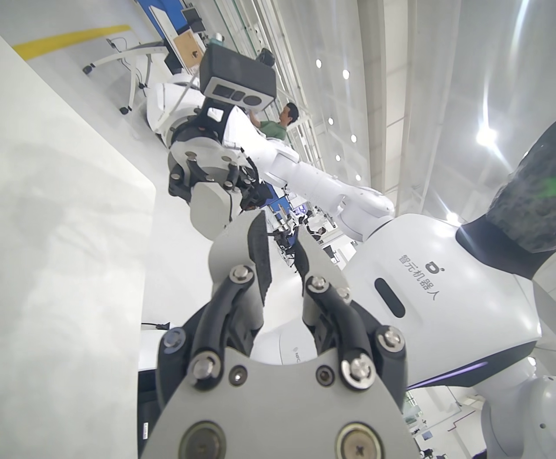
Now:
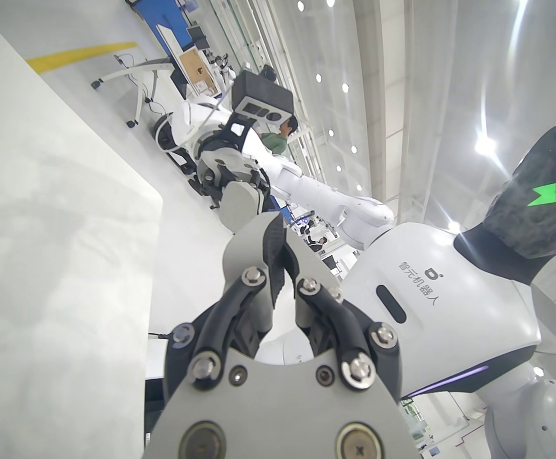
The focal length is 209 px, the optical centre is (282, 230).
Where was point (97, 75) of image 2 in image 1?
[89, 60]
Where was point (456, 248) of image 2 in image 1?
[458, 241]
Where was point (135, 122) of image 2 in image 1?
[129, 109]
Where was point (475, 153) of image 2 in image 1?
[476, 144]
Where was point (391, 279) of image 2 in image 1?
[390, 272]
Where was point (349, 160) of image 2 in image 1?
[348, 149]
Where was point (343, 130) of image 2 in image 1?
[343, 118]
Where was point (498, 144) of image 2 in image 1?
[499, 135]
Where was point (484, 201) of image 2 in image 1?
[483, 193]
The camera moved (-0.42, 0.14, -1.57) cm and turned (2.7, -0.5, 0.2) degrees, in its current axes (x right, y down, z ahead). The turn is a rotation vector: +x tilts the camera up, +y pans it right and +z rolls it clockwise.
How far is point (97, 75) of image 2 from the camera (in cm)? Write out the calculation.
In image 1: (89, 60)
Lens distortion: too large to triangulate
Depth: about 175.7 cm
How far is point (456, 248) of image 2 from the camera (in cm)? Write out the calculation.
In image 1: (458, 241)
Lens distortion: too large to triangulate
Depth: about 35.1 cm
